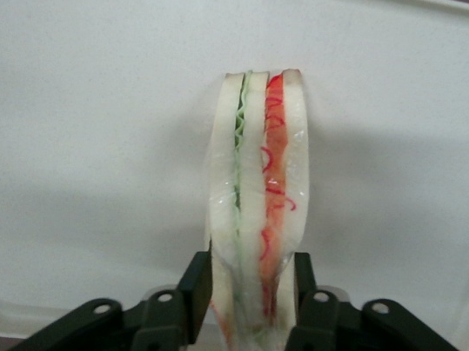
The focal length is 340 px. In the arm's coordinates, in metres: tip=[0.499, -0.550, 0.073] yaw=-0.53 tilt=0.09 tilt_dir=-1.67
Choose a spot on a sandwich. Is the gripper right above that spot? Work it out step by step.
Sandwich: at (259, 217)
Spot straight below the gripper: (254, 268)
Offset right in the picture ~ 0.004 m
Offset up in the picture ~ 0.031 m
Picture right, in the arm's axes = (cos(yaw), sin(yaw)) = (cos(-0.53), sin(-0.53)) = (0.863, -0.506)
Picture up, in the arm's axes = (-sin(yaw), cos(yaw)) = (0.506, 0.863)
Move = offset right * picture right + offset up * picture up = 0.004 * (0.863, -0.506) + 0.031 * (0.506, 0.863) = (0.019, 0.025) m
New position = tip + move = (0.499, -0.550) + (0.019, 0.025) = (0.518, -0.525) m
Distance to move = sqrt(0.019**2 + 0.025**2) = 0.031 m
Lined up (within 0.02 m)? 0.031 >= 0.02, so no
